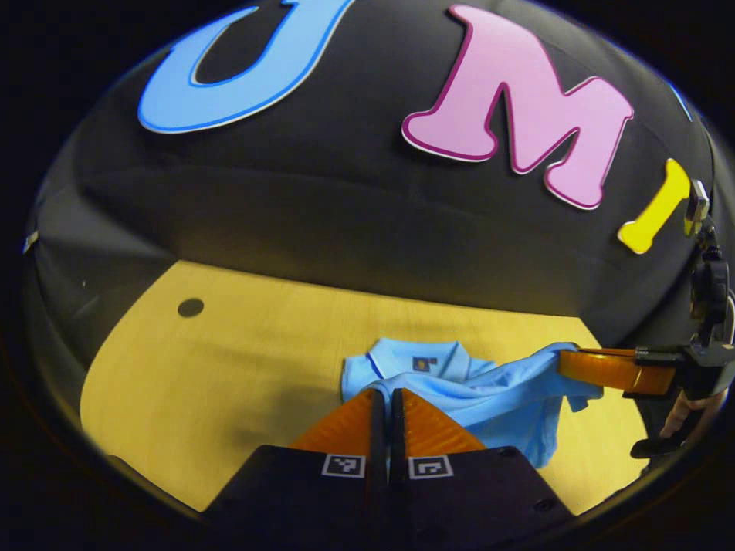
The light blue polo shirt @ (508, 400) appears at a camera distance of 13.7 cm.
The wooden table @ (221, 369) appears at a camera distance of 27.7 cm.
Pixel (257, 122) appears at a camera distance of 21.5 cm.
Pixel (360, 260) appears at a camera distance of 38.9 cm.
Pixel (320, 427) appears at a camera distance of 8.6 cm.
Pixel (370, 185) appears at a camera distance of 28.5 cm.
